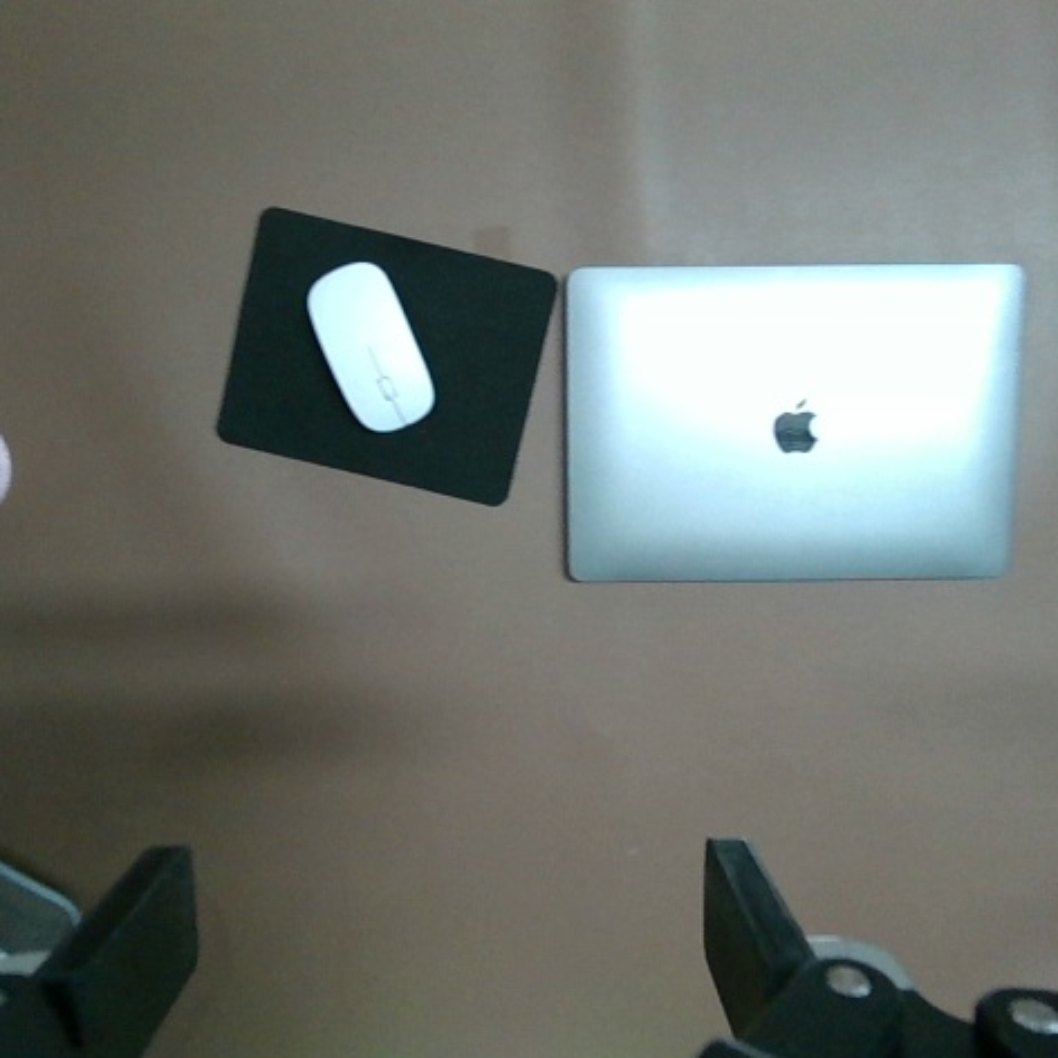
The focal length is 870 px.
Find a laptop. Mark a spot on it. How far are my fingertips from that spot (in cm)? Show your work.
Where the fingertips would meet: pixel (454, 860), depth ≈ 16.4 cm
Laptop: pixel (778, 422), depth ≈ 58.6 cm
Ahead = object depth - fingertip depth = 58.6 - 16.4 = 42.2 cm
Right of the fingertips ≈ 19.2 cm
Down from the fingertips ≈ -13.6 cm
Total distance = √(ahead² + right² + down²) = √(42.2² + 19.2² + (-13.6)²) = 48.3 cm
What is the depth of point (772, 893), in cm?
12.9
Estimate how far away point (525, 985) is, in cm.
64.6
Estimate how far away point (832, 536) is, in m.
0.594
